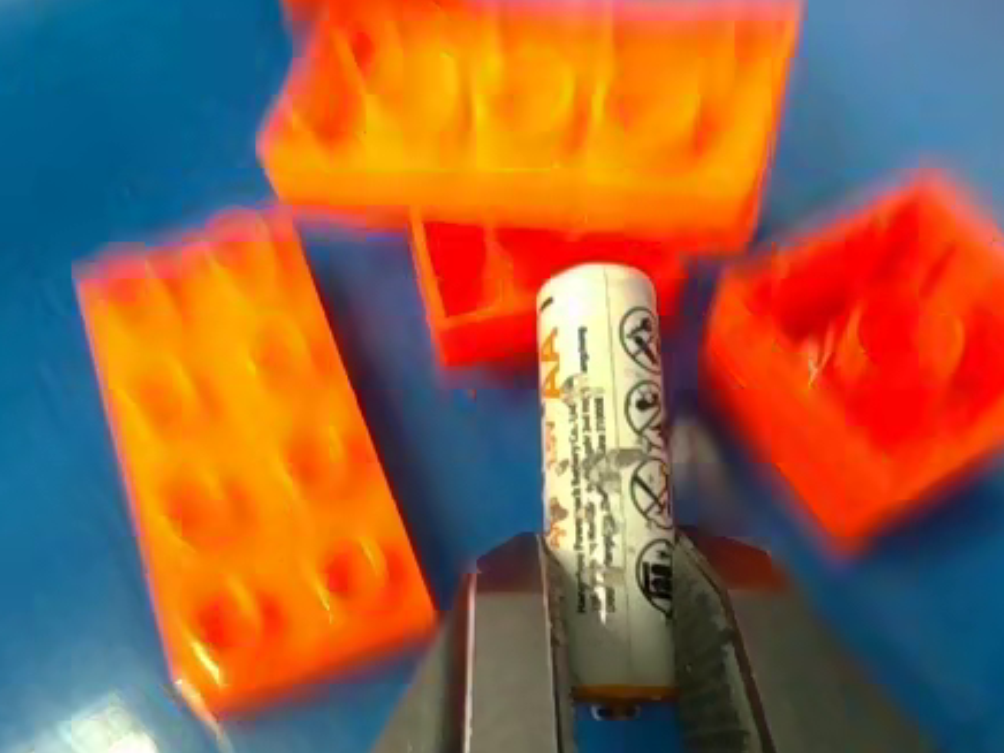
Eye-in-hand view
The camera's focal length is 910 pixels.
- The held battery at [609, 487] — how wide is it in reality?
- Around 14 mm
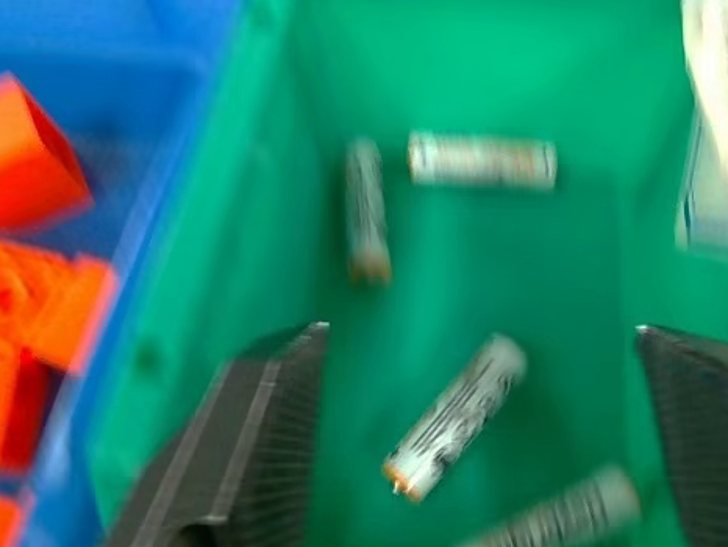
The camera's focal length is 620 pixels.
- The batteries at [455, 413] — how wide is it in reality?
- Around 17 mm
